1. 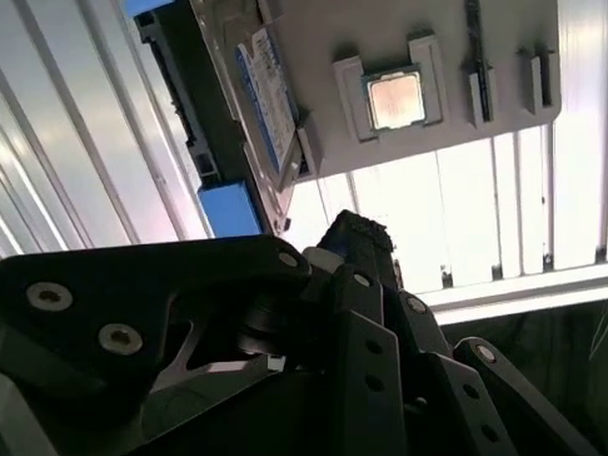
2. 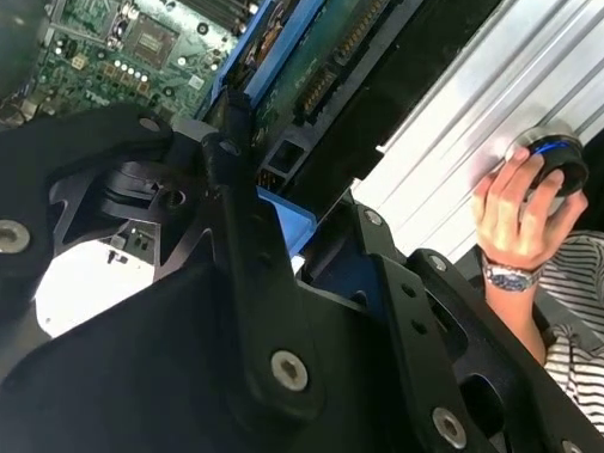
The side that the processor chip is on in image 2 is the left.
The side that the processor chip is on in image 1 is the right.
